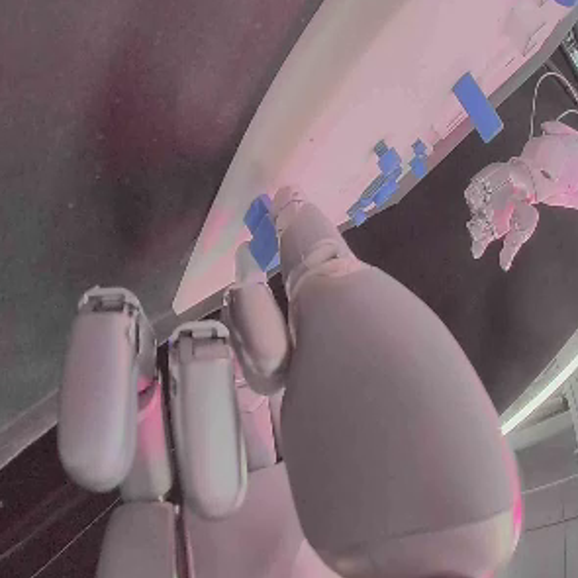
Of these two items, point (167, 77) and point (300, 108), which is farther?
point (300, 108)

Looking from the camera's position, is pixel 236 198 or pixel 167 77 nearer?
pixel 167 77

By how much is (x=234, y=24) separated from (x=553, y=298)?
5.200 feet

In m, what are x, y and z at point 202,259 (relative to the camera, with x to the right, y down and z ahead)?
(-0.050, -0.014, 0.151)

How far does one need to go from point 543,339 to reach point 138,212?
1625 millimetres

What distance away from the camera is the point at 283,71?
0.07 m

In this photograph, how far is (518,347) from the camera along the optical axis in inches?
39.39

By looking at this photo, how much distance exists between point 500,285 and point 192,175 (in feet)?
4.43

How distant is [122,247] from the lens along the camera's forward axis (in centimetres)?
9.3

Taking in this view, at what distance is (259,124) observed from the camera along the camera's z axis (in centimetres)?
8.8

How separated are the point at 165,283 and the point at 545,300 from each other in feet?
5.08

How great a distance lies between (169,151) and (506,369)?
1541mm

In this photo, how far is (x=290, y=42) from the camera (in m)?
0.07

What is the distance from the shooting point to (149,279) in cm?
12.8

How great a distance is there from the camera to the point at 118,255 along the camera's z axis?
0.310 ft

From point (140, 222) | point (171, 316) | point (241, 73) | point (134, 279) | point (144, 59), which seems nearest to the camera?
point (144, 59)

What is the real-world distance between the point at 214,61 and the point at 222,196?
0.188 feet

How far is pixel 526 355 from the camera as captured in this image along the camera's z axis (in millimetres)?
991

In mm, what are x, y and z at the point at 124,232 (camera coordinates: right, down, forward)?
(-61, -17, 87)

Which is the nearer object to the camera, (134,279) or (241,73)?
(241,73)

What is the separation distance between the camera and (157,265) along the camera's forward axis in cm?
12.4

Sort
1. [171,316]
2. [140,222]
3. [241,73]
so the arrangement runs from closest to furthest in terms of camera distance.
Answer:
[241,73] → [140,222] → [171,316]

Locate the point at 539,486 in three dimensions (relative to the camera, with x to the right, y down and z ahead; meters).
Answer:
(2.392, 1.546, 1.513)
